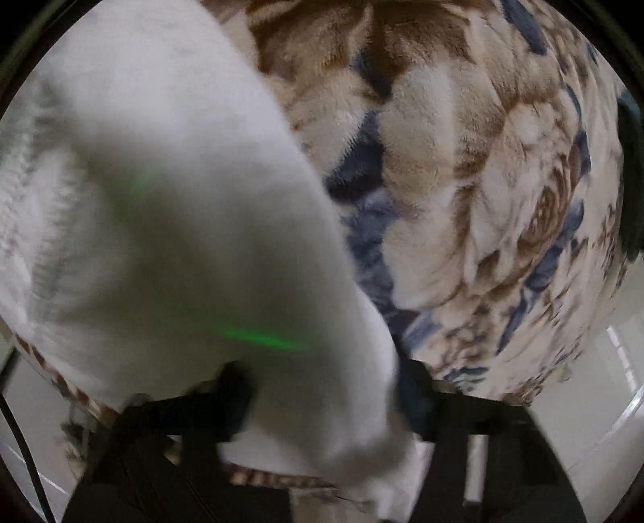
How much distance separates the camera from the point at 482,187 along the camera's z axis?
99mm

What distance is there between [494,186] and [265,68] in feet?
0.388

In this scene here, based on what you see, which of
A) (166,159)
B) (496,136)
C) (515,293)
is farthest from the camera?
(515,293)

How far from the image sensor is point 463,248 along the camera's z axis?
117 millimetres

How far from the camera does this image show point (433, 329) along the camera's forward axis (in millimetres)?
147

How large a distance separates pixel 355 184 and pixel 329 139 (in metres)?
0.022

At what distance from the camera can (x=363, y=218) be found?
104mm

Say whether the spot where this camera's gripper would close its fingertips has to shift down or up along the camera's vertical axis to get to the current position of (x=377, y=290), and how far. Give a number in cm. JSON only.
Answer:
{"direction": "up", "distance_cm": 2.5}

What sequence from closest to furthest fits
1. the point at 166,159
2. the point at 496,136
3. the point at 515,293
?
the point at 166,159
the point at 496,136
the point at 515,293

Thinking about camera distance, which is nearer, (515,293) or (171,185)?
(171,185)

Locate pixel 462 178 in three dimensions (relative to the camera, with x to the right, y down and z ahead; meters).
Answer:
(0.064, -0.044, 0.096)

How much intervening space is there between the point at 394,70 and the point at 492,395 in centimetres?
37.1

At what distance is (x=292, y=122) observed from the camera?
78mm

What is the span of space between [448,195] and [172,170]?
114 millimetres

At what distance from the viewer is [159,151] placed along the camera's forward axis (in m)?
0.063

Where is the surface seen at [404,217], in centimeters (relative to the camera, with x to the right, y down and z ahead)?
(3.6, -2.5, 10.5)

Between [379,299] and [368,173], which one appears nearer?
[368,173]

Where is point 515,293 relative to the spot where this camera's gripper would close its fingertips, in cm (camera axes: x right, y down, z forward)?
(14.6, -1.9, 1.6)

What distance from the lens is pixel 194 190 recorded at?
0.236ft

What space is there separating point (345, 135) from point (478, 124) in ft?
0.213

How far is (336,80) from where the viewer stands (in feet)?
0.232

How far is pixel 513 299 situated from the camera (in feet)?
0.495

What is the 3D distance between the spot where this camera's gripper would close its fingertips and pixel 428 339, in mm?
75

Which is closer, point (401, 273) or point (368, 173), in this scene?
point (368, 173)

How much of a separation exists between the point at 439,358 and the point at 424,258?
97 mm

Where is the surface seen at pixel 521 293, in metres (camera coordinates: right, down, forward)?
(0.157, 0.017, 0.150)

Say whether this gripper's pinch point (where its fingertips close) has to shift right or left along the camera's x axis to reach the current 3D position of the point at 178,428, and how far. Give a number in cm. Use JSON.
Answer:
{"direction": "left", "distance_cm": 4.2}
